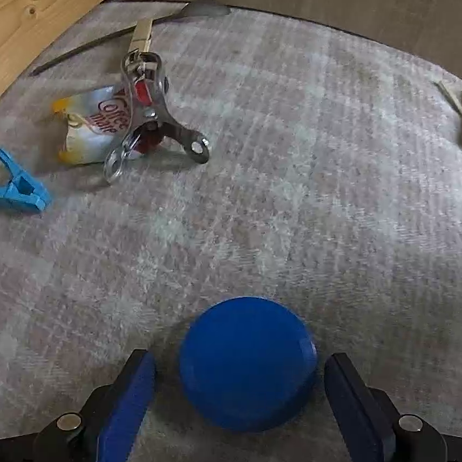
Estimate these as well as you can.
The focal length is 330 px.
Would a ruler show the blue lid at x=248, y=356 as wider than 100 mm? Yes or no?
no
